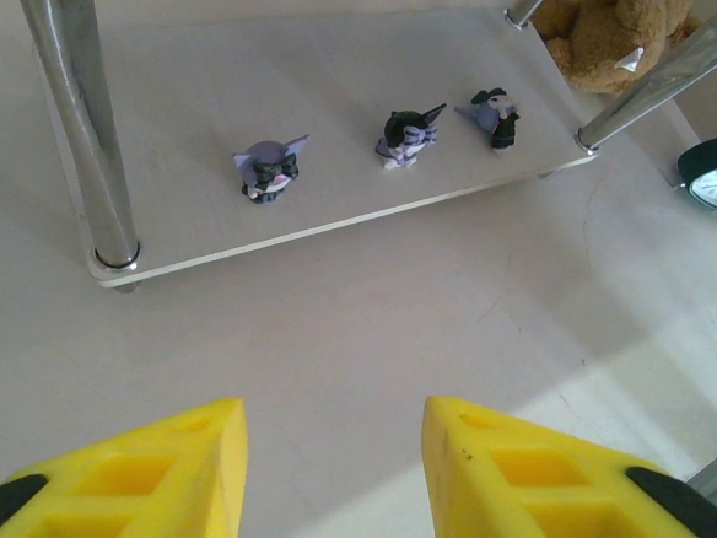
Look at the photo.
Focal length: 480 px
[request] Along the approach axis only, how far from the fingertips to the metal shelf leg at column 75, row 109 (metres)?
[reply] 0.095 m
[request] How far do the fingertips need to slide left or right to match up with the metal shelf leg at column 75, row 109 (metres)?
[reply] 0.087 m left
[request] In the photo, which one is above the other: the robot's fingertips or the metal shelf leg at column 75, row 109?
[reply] the metal shelf leg at column 75, row 109
